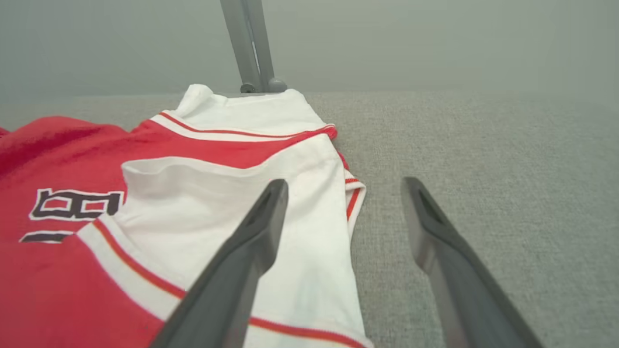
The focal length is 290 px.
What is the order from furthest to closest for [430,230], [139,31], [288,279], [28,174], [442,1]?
[139,31] → [442,1] → [28,174] → [288,279] → [430,230]

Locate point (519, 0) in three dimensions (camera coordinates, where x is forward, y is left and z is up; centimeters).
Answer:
(40.6, -32.8, 27.2)

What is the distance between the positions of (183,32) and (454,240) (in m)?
0.605

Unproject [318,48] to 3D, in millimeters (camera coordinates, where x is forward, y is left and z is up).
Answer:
(529, -18, 235)

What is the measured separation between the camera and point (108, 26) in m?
0.545

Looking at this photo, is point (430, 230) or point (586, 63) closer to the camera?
point (430, 230)

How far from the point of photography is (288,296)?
0.143 metres

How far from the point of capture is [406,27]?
0.471 m

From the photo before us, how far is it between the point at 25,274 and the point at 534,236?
0.287 m

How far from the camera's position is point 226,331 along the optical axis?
0.065m

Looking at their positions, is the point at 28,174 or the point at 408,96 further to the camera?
the point at 408,96

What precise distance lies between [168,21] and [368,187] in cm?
53.1

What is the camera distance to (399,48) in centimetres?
49.9

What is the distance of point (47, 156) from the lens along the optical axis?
0.757 ft

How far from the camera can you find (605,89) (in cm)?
46.2

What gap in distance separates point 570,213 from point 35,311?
0.303 m

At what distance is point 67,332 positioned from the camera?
0.464 ft
